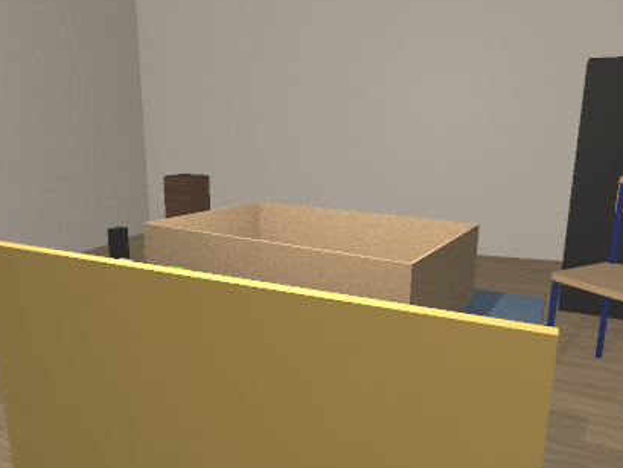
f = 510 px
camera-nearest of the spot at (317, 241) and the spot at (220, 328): The spot at (220, 328).
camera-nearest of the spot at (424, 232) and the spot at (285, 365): The spot at (285, 365).
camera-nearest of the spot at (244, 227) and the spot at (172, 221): The spot at (172, 221).
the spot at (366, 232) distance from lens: 124.8 cm.
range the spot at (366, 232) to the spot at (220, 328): 67.1 cm.
